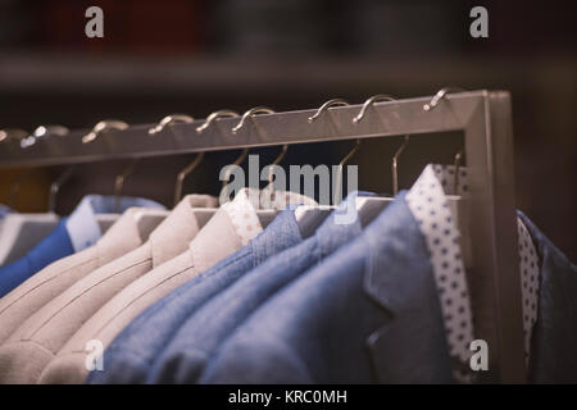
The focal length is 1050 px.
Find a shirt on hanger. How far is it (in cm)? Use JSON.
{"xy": [160, 285], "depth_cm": 112.0}
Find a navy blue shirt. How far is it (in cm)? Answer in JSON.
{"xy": [242, 303], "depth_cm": 99.8}
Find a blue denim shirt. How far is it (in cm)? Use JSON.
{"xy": [349, 318], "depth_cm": 99.0}
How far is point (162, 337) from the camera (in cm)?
100.9
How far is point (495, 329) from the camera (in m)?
1.05
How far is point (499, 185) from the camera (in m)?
1.05
